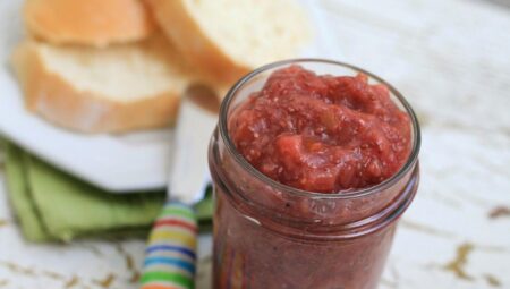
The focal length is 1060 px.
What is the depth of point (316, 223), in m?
0.36
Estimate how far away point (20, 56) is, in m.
0.48
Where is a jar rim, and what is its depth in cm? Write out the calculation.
Pixel: (302, 192)
Endpoints: (220, 115), (417, 155)
Span in pixels = sqrt((417 - 220)^2 + (155 - 115)^2) = 201 px
Actual span: about 6.9 cm
Depth = focal length * actual span / span in pixels = 1060 * 6.9 / 201 = 36.4 cm
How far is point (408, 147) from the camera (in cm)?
37.4
